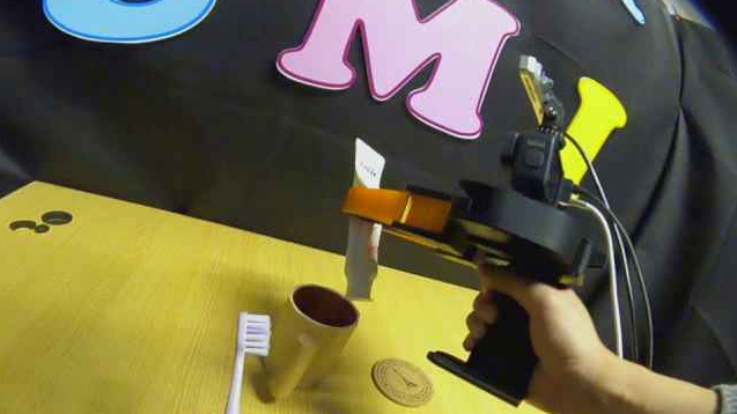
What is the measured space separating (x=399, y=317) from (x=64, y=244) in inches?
21.08

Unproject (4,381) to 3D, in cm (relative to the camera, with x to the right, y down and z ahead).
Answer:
(-29.8, 16.4, 16.4)

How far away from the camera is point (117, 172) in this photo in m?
0.527

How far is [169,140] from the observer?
524mm

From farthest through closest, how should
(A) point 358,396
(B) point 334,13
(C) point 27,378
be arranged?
(B) point 334,13
(A) point 358,396
(C) point 27,378

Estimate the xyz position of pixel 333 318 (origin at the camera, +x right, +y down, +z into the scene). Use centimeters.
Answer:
(-3.3, 13.4, 37.9)

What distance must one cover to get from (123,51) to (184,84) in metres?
0.116

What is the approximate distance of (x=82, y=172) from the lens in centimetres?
50.6

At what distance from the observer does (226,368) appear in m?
0.326

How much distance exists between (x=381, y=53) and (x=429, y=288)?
500 mm

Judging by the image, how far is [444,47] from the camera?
1.812ft

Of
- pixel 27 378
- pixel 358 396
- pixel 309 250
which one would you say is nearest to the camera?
pixel 27 378

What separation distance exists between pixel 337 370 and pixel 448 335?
25.6 centimetres

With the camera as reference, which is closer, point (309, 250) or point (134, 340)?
point (134, 340)

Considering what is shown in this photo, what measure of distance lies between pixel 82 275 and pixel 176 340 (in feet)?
0.542

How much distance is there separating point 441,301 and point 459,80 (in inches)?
17.88

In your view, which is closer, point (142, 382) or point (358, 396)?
point (142, 382)

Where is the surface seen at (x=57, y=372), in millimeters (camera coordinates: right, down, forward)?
(-266, 165, 209)

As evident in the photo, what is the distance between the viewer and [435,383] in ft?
1.471

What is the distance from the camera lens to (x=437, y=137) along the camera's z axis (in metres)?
0.622

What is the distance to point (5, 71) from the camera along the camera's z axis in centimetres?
34.7

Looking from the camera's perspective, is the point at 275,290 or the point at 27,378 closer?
the point at 27,378

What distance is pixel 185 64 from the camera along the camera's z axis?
467mm
